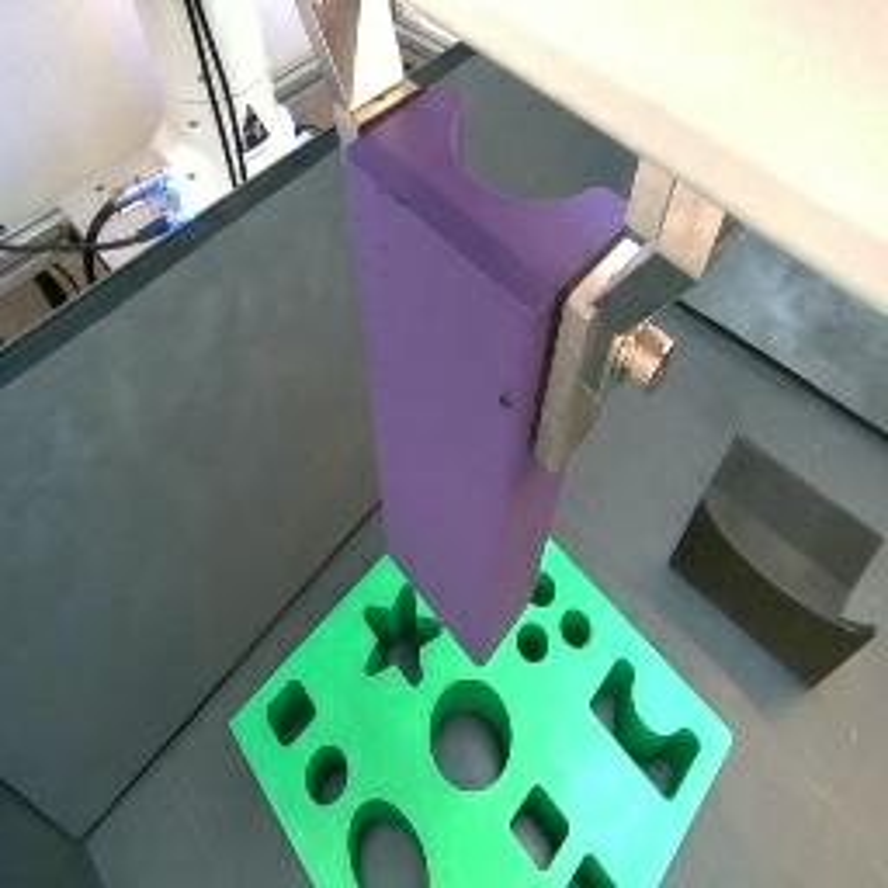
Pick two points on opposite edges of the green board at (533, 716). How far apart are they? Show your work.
Actual size ≈ 30.9 cm
Edge pixels: (237, 716), (716, 716)
Apparent size = 716 - 237 = 479 px
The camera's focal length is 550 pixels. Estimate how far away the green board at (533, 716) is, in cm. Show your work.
Distance from the camera = focal length · actual size / apparent size = 550 · 30.9 / 479 = 35.5 cm
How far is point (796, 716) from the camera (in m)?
0.394
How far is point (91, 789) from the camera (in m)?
0.361
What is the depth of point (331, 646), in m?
0.372
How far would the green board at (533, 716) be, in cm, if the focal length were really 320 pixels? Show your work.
Distance from the camera = focal length · actual size / apparent size = 320 · 30.9 / 479 = 20.6 cm
